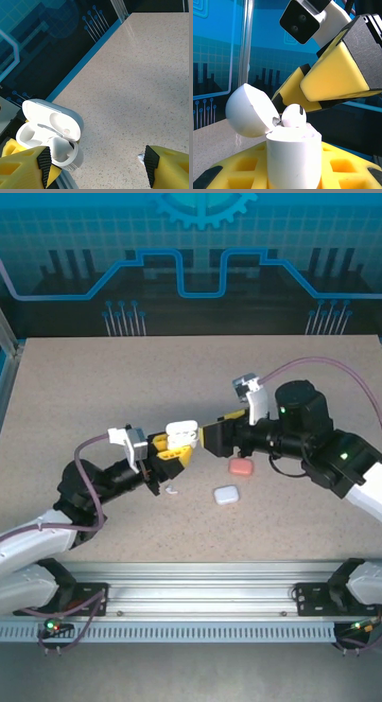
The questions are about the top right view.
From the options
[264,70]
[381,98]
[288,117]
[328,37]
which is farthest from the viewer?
[264,70]

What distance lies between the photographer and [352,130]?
0.691 metres

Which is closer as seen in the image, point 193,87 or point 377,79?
point 377,79

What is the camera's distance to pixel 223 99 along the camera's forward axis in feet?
2.651

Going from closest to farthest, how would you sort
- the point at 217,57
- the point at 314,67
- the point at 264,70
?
1. the point at 314,67
2. the point at 217,57
3. the point at 264,70

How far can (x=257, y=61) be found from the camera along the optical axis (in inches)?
33.40

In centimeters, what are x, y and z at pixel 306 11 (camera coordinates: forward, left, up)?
(15.4, -1.9, 8.4)

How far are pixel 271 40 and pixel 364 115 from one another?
1.912 feet

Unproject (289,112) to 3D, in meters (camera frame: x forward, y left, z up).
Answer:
(0.085, -0.001, -0.010)

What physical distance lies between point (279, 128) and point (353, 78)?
55 millimetres

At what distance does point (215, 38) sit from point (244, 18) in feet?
0.671

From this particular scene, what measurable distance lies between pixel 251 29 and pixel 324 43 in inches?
29.11

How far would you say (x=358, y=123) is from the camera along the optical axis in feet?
2.222

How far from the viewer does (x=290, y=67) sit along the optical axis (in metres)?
0.775

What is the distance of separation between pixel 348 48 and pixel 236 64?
0.825m

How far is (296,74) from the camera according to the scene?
0.576 ft

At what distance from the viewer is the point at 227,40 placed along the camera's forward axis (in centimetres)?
75.7

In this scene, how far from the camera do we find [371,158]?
2.163ft

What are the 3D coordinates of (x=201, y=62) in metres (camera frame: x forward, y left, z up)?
(0.657, 0.365, 0.135)

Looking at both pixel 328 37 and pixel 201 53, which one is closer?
pixel 328 37

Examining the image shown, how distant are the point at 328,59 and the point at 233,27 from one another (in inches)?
31.63

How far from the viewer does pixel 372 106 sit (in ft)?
2.117
